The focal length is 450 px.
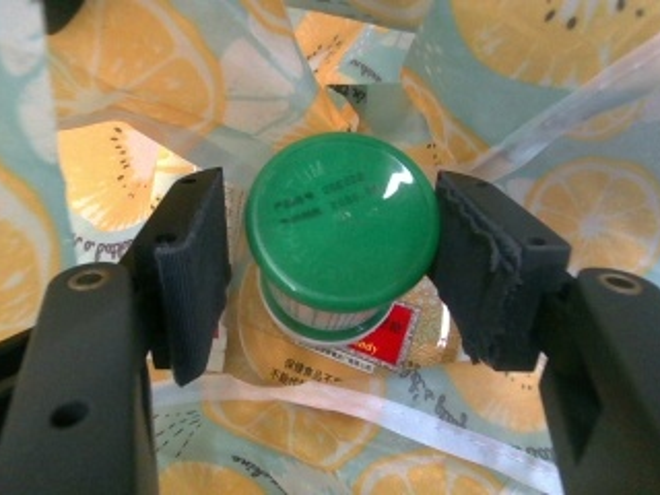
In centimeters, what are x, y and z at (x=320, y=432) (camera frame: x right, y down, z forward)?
(-0.3, 5.4, 13.1)

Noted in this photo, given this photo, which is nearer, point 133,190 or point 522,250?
point 522,250

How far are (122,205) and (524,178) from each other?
0.526ft

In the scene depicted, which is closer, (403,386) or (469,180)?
(469,180)

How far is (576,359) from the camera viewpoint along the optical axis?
74 mm

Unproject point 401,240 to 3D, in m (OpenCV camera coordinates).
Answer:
(0.015, -0.002, 0.094)

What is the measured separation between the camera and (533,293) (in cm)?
8.2

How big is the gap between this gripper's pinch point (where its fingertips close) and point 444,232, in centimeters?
2.9

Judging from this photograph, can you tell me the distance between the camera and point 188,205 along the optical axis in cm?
9.2

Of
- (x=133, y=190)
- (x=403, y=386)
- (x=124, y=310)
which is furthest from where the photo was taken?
(x=133, y=190)

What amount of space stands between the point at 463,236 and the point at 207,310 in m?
0.05

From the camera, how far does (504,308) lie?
3.27 inches

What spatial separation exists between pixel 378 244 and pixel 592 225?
4.76 inches

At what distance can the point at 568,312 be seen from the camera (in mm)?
77

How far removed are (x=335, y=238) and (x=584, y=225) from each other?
0.414 ft

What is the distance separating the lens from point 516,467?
0.409ft

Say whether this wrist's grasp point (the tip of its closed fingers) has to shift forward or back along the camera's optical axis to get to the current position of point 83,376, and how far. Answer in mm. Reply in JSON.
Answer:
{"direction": "back", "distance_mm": 53}

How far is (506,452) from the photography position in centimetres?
12.5

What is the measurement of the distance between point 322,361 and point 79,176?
0.411 feet

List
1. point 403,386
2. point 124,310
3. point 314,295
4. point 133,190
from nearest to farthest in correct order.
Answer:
1. point 124,310
2. point 314,295
3. point 403,386
4. point 133,190

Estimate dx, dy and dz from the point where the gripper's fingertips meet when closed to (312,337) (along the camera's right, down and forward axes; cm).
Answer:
(-0.2, 3.0, 2.0)

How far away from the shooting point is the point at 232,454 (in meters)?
0.13

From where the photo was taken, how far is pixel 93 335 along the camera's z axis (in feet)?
0.20

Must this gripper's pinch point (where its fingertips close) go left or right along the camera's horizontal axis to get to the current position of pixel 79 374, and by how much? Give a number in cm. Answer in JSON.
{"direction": "left", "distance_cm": 2.9}

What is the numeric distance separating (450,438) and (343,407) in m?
0.03

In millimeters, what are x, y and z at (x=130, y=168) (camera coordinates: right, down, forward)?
(-82, -33, 178)

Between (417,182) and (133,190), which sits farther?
(133,190)
